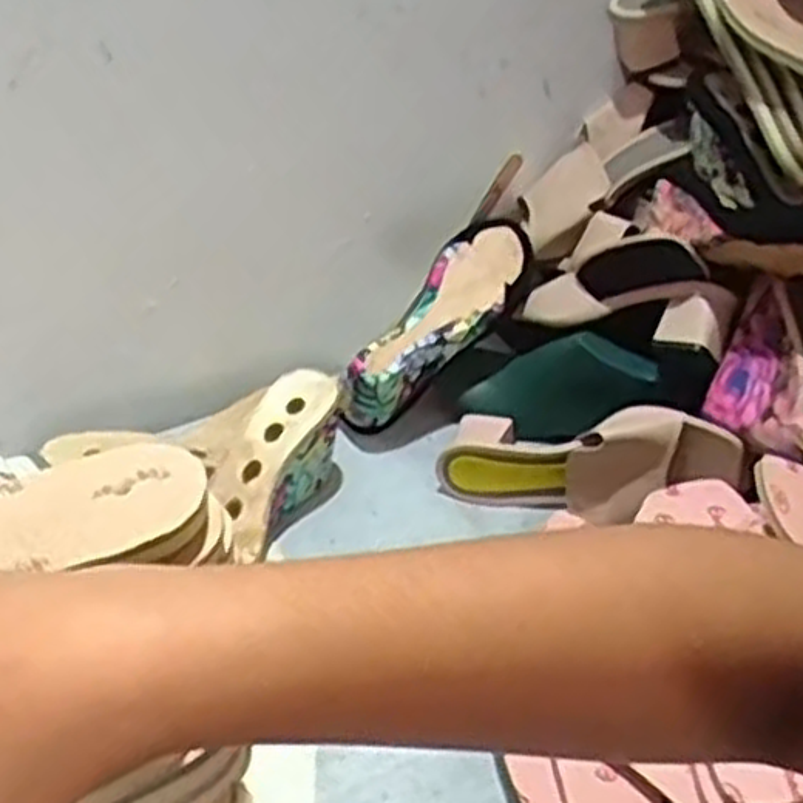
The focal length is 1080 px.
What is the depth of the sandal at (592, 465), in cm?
86.0
